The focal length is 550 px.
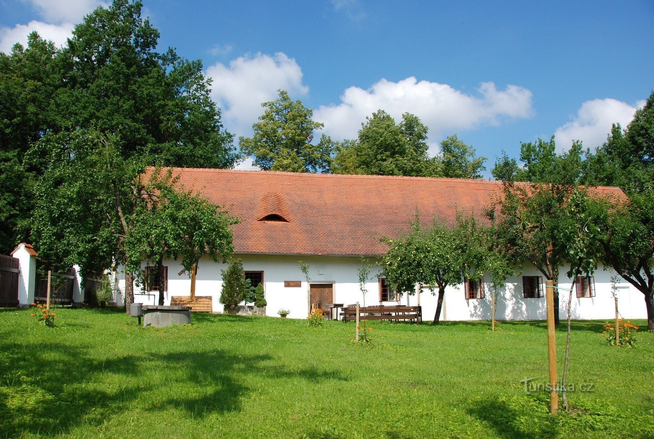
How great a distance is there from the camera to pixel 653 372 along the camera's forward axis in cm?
962

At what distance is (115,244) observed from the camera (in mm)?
17844

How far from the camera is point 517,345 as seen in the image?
13.7 m

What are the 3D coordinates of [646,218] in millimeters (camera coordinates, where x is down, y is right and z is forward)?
(-43, 10358, 17828)

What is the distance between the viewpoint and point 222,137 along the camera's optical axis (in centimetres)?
3509

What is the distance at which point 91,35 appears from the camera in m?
32.4

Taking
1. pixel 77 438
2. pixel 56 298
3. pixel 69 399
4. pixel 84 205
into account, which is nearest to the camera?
pixel 77 438

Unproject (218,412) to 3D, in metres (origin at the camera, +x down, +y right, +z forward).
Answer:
(2.37, -1.34, 6.77)

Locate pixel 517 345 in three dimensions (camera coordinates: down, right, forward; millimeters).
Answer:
(3132, 4719, 13633)

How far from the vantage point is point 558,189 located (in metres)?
20.9

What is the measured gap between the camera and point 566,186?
21.0m

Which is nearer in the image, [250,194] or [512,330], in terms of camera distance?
[512,330]

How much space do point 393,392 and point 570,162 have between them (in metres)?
16.6

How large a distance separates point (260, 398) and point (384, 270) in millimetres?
13697

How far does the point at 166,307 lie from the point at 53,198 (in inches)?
268

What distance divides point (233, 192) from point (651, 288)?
60.6 ft

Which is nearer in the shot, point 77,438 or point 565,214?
point 77,438

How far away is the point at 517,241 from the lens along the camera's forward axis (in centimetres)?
2139

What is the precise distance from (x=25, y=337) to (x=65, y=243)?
778 centimetres

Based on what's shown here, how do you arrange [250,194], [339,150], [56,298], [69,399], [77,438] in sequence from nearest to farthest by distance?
[77,438]
[69,399]
[56,298]
[250,194]
[339,150]

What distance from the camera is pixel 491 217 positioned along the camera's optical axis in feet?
75.7

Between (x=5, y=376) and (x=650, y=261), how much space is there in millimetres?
20015
